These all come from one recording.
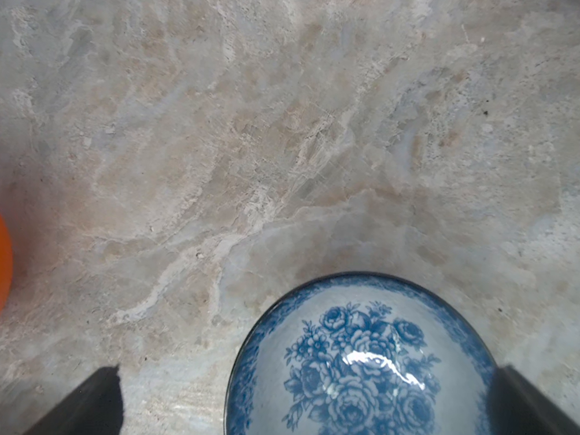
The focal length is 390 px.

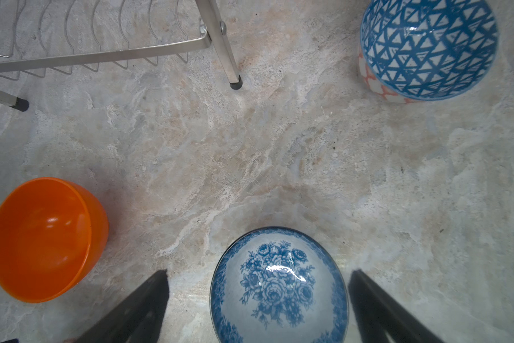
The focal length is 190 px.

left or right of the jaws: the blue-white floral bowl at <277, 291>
Right.
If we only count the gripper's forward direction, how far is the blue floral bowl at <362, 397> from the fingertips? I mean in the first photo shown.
3 inches.
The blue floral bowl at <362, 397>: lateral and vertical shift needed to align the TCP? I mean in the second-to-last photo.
Right 1 inch, then down 4 inches.
